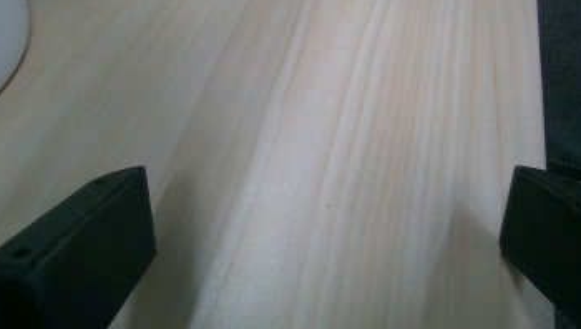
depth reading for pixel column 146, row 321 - 88 millimetres
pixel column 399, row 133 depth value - 113 millimetres
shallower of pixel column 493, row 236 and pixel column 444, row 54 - Pixel column 493, row 236
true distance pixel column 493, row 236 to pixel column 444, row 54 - 66 millimetres
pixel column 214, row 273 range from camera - 94 millimetres
